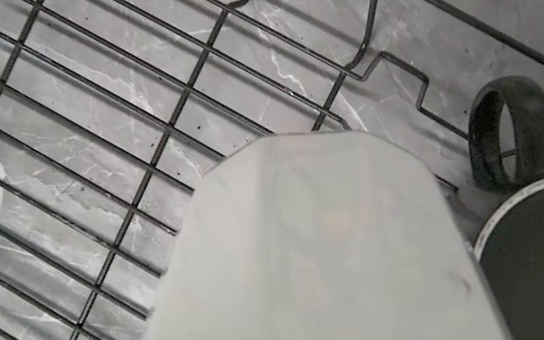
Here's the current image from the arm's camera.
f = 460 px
> At what distance from the camera does the spot at pixel <19, 6> appear (cm)? Tell me briefly.
Approximately 33.0 cm.
> From where this photo was taken, how far away is the spot at pixel <64, 167> (cm)? Tell me briefly.
Depth: 31.2 cm.
> distance camera the spot at pixel <80, 269>
Answer in cm. Tell me briefly.
Roughly 30.9 cm from the viewpoint.
